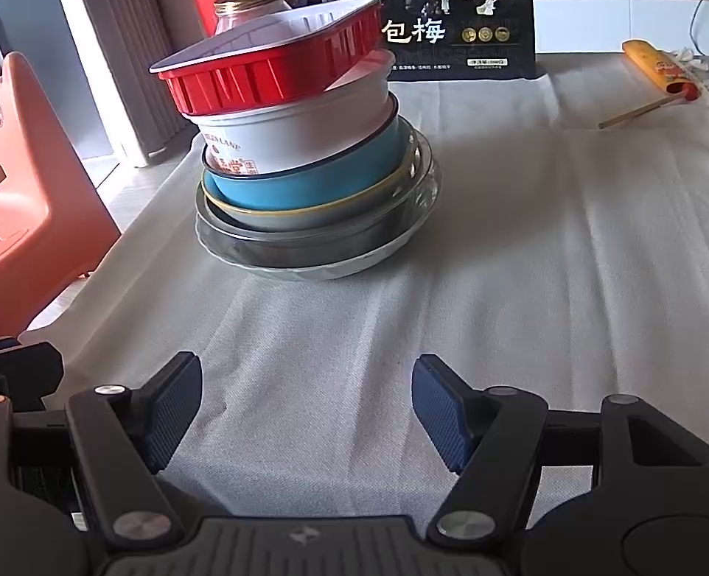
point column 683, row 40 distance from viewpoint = 1.489 meters
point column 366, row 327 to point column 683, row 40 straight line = 1.810 meters
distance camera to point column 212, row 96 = 0.286 meters
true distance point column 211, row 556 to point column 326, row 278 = 0.317 meters
